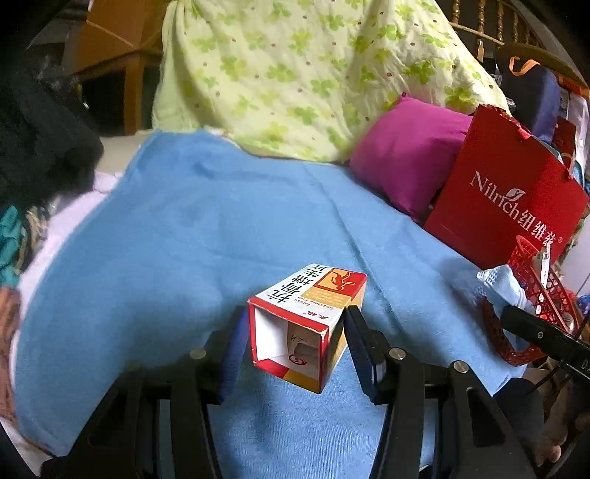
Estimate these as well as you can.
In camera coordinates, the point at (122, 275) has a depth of 24 centimeters.
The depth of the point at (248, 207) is 42 centimeters.
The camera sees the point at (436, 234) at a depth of 45 centimeters.
